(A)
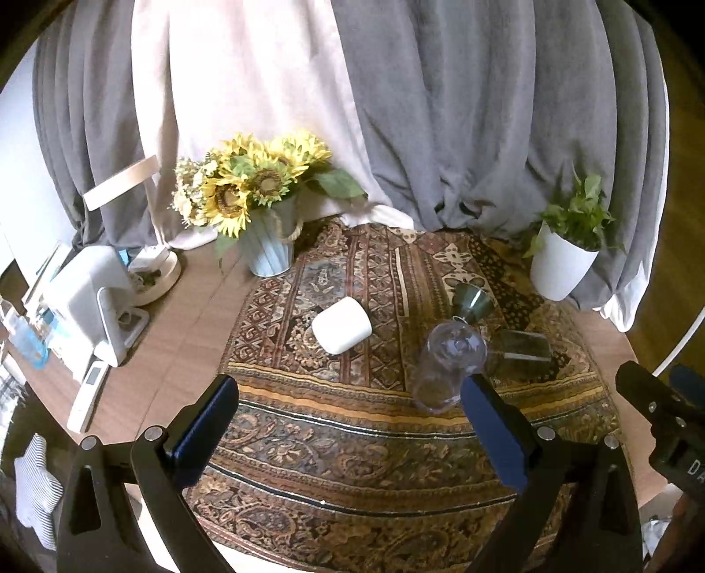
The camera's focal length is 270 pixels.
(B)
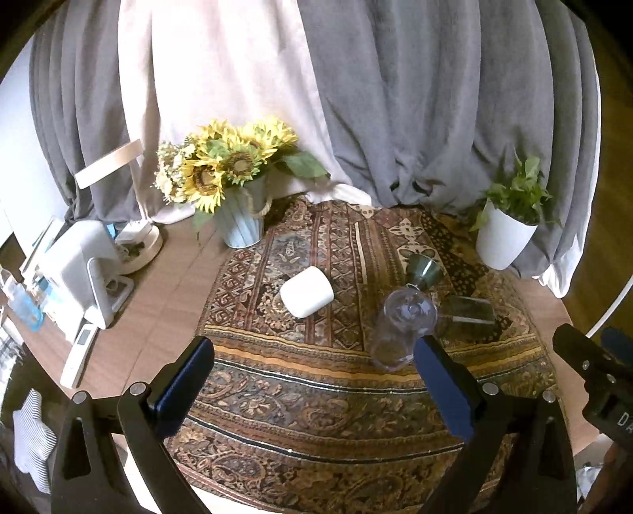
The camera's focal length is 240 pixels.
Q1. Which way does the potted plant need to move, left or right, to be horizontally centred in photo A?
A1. Right

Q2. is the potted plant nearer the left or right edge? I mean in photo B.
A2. Left

